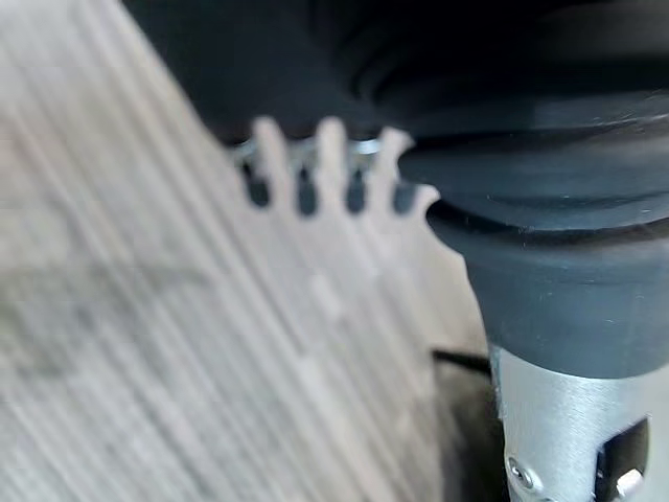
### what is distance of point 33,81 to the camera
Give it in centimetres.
Its depth is about 29 cm.

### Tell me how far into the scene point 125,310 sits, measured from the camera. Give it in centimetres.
Point 125,310 sits about 30 cm away.

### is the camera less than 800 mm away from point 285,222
yep

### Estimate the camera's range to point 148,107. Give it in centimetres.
Point 148,107 sits about 35 cm away.

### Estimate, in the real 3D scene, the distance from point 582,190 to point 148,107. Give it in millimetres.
~417 mm

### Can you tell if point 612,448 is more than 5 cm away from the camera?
yep

